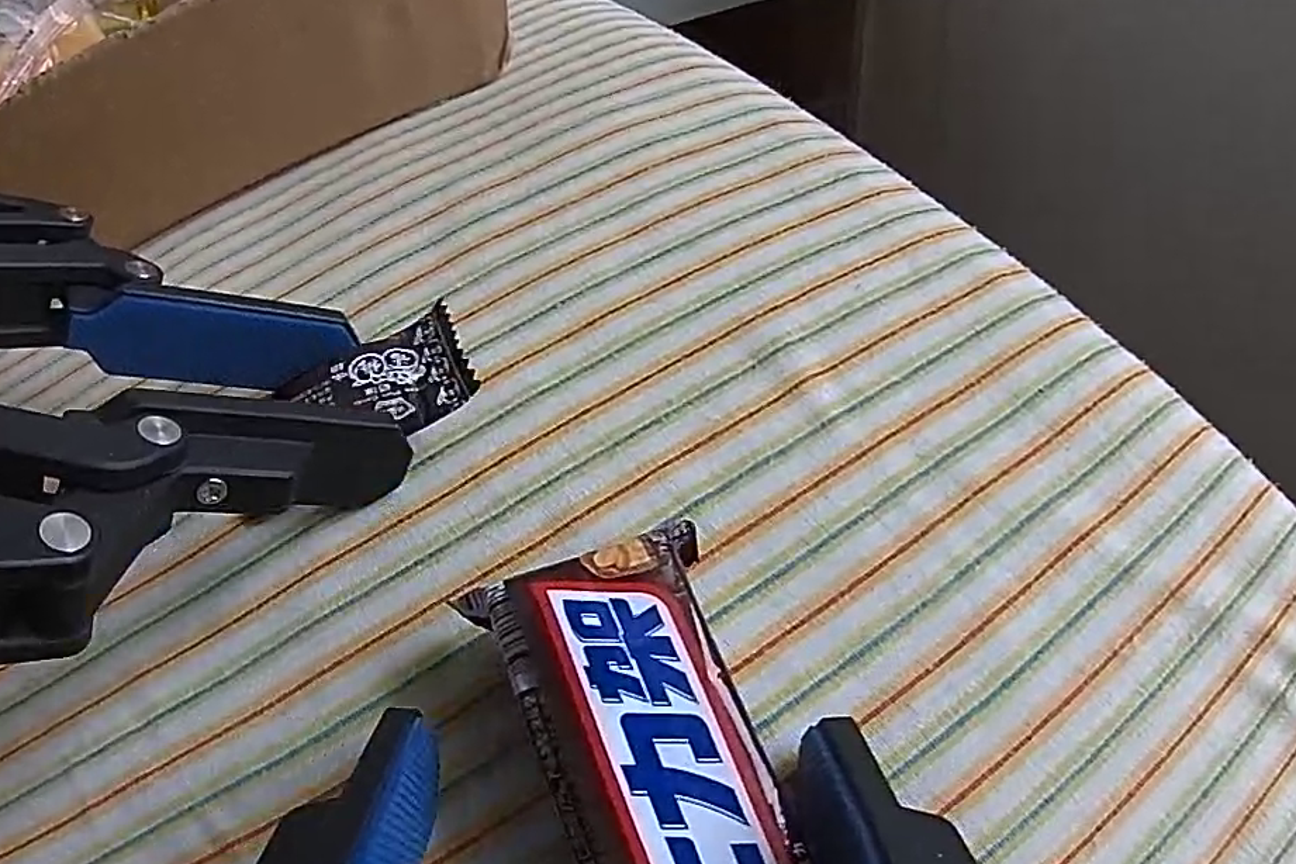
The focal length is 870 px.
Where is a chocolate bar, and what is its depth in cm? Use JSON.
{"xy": [662, 784], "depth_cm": 10.2}
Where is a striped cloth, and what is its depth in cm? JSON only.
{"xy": [967, 531], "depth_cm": 14.1}
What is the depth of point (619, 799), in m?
0.10
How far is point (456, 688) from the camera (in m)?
0.13
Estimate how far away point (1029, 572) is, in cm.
13.5
